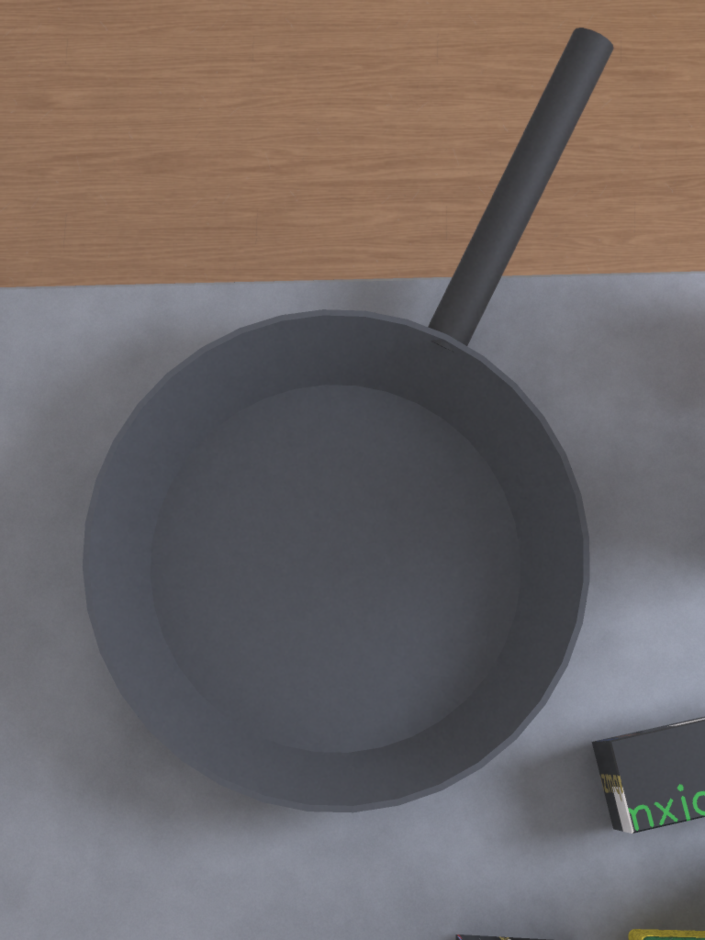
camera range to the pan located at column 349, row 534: 697 mm
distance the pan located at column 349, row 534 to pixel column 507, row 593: 84 mm
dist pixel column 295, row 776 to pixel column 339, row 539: 120 mm
